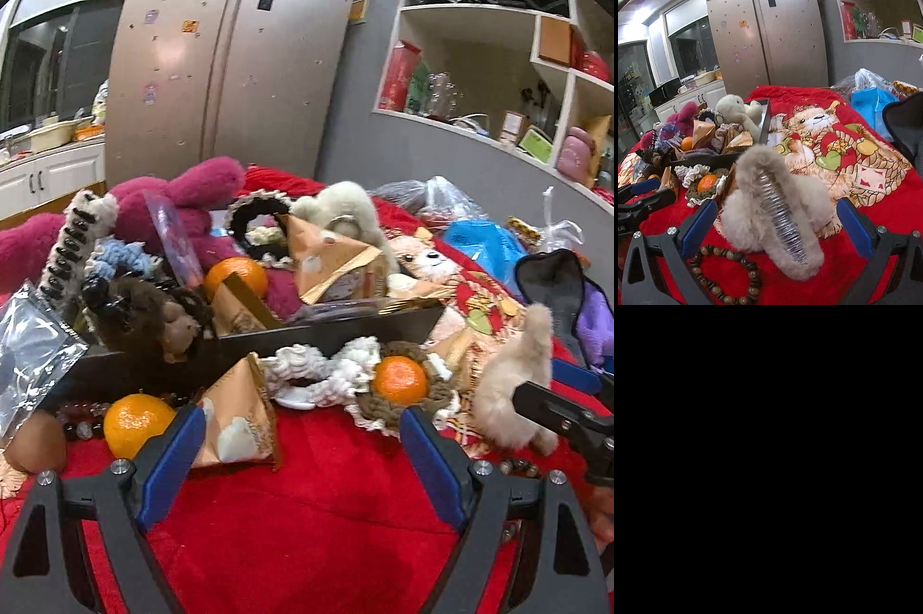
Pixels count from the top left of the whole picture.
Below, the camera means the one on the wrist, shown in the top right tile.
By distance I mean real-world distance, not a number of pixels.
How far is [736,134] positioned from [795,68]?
3.508ft

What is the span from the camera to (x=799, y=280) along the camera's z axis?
82 mm

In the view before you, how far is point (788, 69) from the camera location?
1031mm

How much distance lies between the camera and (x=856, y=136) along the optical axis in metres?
0.191

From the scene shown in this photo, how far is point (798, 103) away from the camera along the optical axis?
1.157ft

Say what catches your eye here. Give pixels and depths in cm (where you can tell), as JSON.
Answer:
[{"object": "blue bag", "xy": [870, 103], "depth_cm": 23.2}, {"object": "brown bead bracelet", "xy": [725, 274]}]

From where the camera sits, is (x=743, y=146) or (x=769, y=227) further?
(x=743, y=146)

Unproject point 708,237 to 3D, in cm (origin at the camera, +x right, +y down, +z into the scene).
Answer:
(-7.3, 9.6, 13.4)

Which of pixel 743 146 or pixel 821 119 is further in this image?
pixel 821 119

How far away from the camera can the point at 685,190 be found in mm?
202

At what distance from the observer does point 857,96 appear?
260mm

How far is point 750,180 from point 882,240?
0.093 m

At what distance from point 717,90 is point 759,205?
5.671 ft

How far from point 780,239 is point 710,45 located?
2286 millimetres

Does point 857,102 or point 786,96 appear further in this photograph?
point 786,96

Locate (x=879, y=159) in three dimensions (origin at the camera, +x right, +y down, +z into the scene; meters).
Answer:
(0.147, 0.008, 0.155)

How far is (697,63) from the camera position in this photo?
5.422 ft

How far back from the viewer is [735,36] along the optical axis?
2.778 feet
